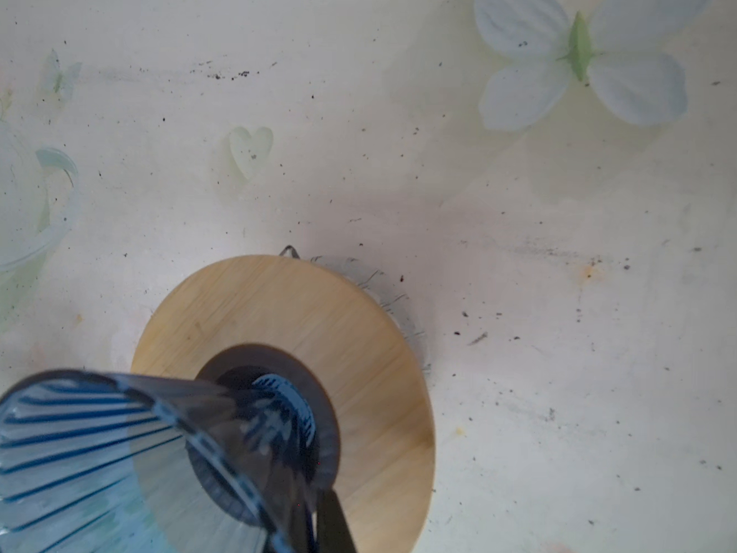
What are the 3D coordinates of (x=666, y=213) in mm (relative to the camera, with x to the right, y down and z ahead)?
(137, -27, 204)

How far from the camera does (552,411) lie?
0.689 feet

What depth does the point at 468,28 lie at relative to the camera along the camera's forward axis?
223 millimetres

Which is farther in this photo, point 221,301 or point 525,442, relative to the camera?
point 525,442

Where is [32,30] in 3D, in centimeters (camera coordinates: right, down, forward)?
(-29.2, -20.1, 29.1)

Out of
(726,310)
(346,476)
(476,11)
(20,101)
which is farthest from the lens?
(20,101)

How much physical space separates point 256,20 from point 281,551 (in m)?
0.283

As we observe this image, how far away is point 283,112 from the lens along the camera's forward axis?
0.797 feet

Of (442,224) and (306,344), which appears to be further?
(442,224)

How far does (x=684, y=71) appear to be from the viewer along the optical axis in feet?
0.672

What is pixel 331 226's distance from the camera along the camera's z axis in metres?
0.235

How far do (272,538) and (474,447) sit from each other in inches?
6.99

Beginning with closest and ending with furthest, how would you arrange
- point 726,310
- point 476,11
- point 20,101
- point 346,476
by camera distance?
point 346,476, point 726,310, point 476,11, point 20,101

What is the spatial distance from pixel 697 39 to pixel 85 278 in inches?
15.72

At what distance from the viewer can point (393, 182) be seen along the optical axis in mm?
228

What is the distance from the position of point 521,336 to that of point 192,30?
288 mm

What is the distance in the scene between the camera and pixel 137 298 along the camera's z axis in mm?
263

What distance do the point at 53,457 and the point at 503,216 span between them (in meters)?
0.216

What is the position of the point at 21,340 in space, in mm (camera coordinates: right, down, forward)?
(-313, 53, 287)

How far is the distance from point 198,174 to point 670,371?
0.955 ft

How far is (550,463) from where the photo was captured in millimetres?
209

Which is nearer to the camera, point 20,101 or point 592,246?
point 592,246

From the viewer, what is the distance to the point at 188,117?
25.7 centimetres
